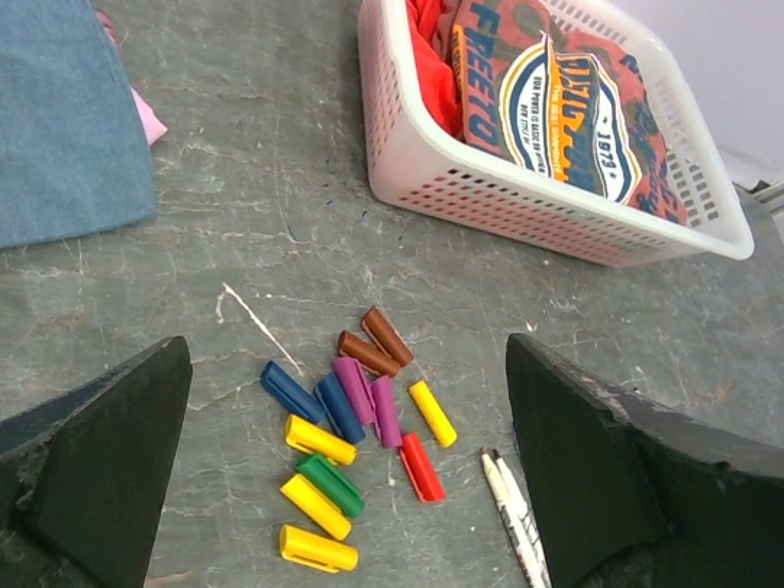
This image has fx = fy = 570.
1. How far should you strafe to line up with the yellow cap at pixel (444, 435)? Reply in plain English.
With respect to the gripper tips, the lateral displacement of the yellow cap at pixel (444, 435) is 5.6 centimeters right.
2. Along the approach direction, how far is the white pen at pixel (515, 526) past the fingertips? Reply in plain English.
To be level with the white pen at pixel (515, 526), the gripper must still advance 1.9 centimeters.
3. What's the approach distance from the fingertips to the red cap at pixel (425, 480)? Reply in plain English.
Depth-wise, along the approach, the red cap at pixel (425, 480) lies in front of the fingers by 3.4 centimeters.
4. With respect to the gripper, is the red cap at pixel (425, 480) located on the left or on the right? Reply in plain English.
The red cap at pixel (425, 480) lies to the gripper's right.
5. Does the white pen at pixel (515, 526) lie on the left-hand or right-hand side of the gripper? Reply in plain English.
Horizontally, the white pen at pixel (515, 526) is offset from the gripper to the right.
